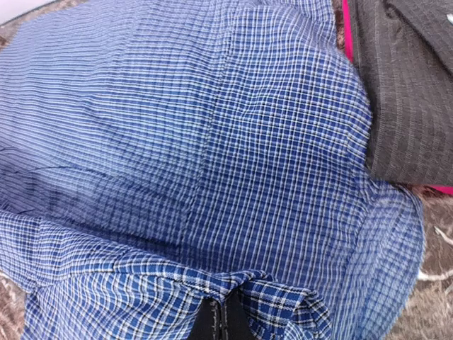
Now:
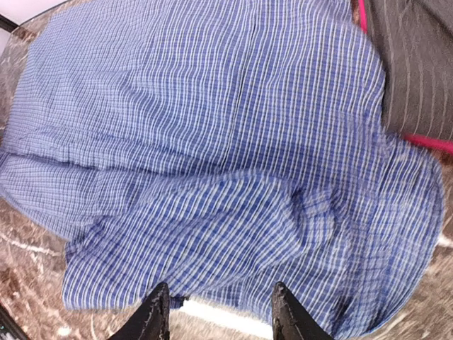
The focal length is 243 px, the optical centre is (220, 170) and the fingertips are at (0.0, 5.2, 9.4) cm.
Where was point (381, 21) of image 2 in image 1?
[370, 49]
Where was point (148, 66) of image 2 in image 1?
[114, 90]
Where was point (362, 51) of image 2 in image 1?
[347, 84]
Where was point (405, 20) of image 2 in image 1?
[397, 51]
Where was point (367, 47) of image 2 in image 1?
[352, 79]
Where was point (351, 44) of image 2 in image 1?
[335, 76]
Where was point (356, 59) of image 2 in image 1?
[340, 92]
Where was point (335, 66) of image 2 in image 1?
[316, 101]
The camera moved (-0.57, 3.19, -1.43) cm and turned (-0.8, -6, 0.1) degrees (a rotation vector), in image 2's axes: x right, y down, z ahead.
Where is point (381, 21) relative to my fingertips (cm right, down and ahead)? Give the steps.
Same point in image 1: (370, 49)
Lens distortion: too large to triangulate
Depth ≈ 14.8 cm
Right of the camera ≈ 13.8 cm
Down from the camera ≈ -12.7 cm
Offset = (right, down, depth) − fingertips = (13.8, -12.7, 14.8) − (0.0, 5.2, 9.4) = (13.8, -17.9, 5.4) cm
Between the fingers? no
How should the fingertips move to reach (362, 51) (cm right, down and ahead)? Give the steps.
Same point in image 1: (347, 84)
Lens distortion: too large to triangulate
Depth ≈ 15.8 cm
Right of the camera ≈ 11.6 cm
Down from the camera ≈ -9.7 cm
Offset = (right, down, depth) − fingertips = (11.6, -9.7, 15.8) − (0.0, 5.2, 9.4) = (11.6, -14.9, 6.4) cm
Between the fingers? no
